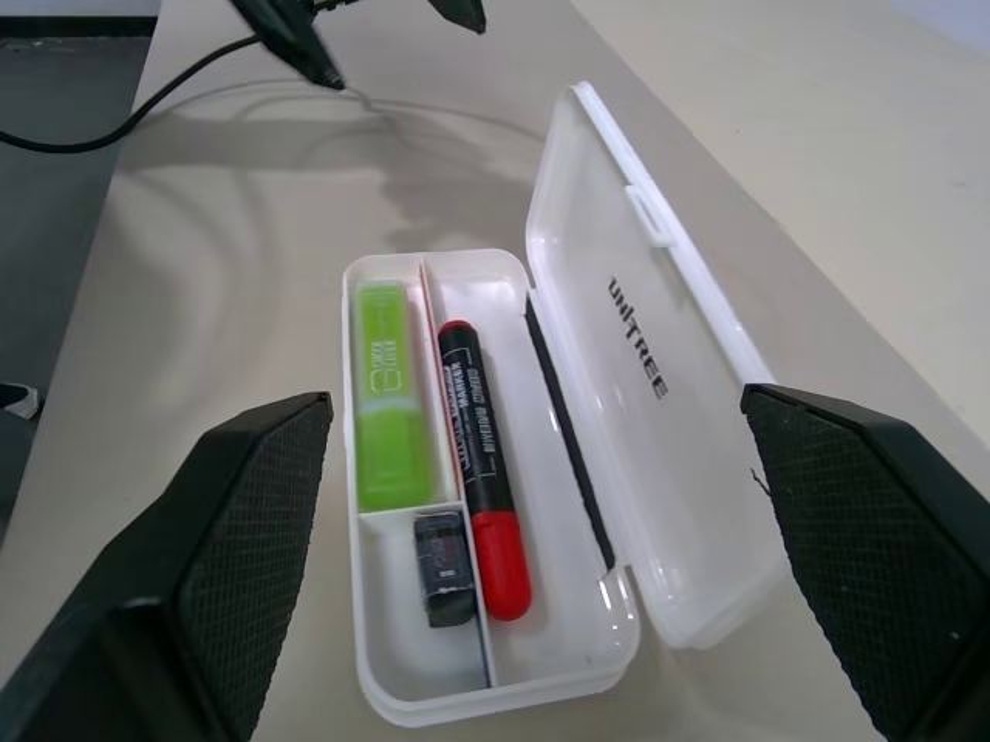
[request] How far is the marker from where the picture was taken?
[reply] 21.4 cm
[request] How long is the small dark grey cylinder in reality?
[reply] 3.5 cm
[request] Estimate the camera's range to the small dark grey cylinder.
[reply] 18.7 cm
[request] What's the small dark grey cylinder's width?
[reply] 1.6 cm
